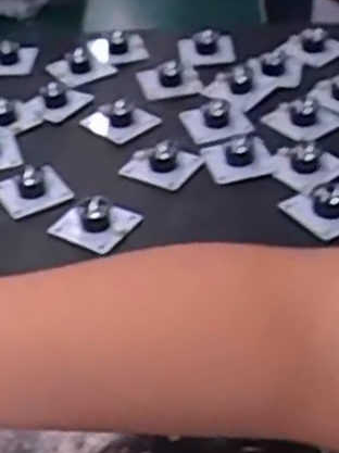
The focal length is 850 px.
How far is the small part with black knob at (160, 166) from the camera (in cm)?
57.9
